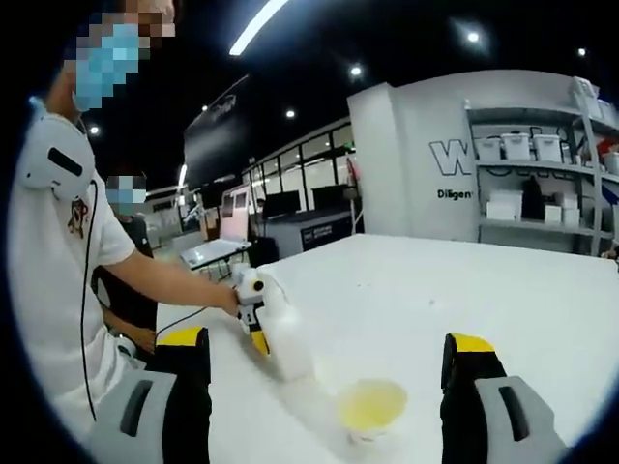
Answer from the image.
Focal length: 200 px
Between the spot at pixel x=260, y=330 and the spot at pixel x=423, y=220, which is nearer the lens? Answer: That's the spot at pixel x=260, y=330.
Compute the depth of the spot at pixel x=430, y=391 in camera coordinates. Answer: Close to 20.7 cm.
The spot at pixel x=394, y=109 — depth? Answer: I'd say 235.4 cm.
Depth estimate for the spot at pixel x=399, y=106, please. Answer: Around 243.8 cm.
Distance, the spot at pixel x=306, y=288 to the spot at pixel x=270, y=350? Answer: Somewhere around 35.3 cm.
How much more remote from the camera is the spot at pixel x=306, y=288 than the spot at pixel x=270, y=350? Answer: It's 35.0 cm deeper.
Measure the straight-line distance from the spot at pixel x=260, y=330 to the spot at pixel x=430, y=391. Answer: About 29.5 cm apart.
